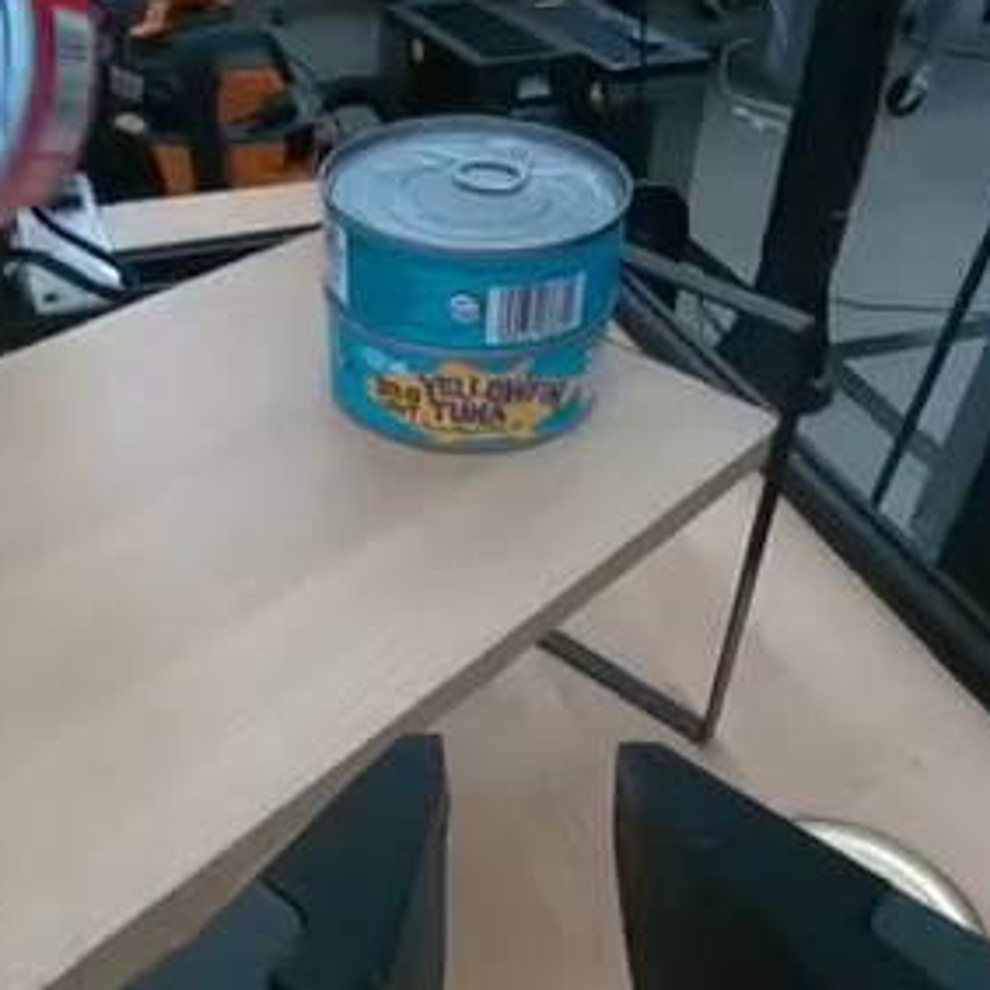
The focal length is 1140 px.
Query: How wide does the tin at (474, 201) measure, in inches?
Result: 3.1 inches
Query: Please tell me the depth of the tin at (474, 201) as seen from the camera. Measure in inches.
Result: 12.2 inches
